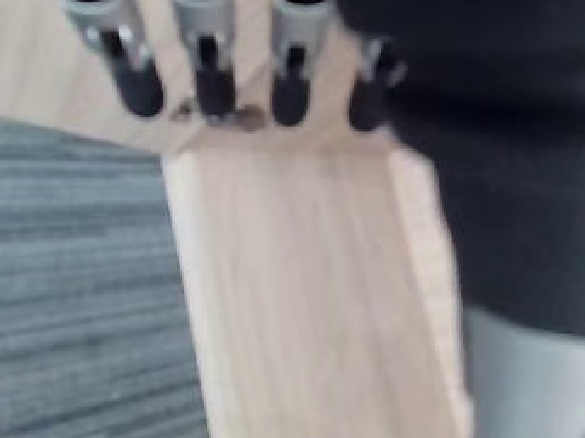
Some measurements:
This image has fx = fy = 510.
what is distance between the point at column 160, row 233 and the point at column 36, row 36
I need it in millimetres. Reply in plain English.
In the real scene, the point at column 160, row 233 and the point at column 36, row 36 are separated by 283 millimetres, point to point.
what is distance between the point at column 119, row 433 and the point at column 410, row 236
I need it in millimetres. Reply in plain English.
In the real scene, the point at column 119, row 433 and the point at column 410, row 236 are separated by 470 millimetres, point to point.
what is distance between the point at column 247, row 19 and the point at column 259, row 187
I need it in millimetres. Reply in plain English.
In the real scene, the point at column 247, row 19 and the point at column 259, row 187 are separated by 273 millimetres, point to point.
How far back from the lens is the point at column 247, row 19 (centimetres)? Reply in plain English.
In this image, the depth of the point at column 247, row 19 is roughly 39.1 centimetres.
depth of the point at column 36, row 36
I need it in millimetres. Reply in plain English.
The point at column 36, row 36 lies at roughly 393 millimetres from the camera.
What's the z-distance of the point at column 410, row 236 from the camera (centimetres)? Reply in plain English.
From the viewpoint of this photo, the point at column 410, row 236 is 76.6 centimetres away.
